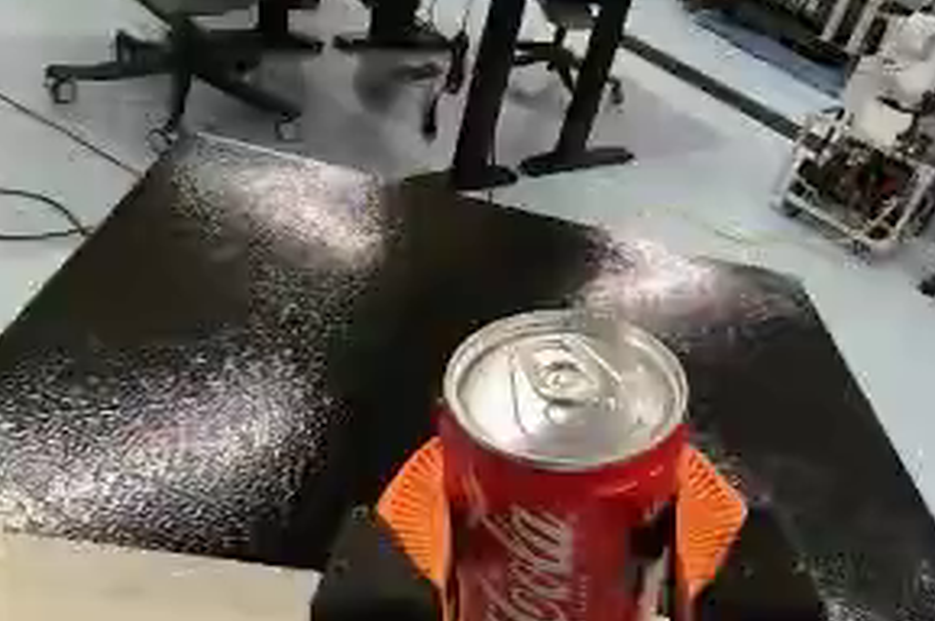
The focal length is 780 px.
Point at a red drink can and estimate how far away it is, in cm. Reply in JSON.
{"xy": [551, 564], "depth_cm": 13.1}
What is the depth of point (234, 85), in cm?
224.6
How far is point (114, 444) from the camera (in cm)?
30.5
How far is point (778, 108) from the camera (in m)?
3.713
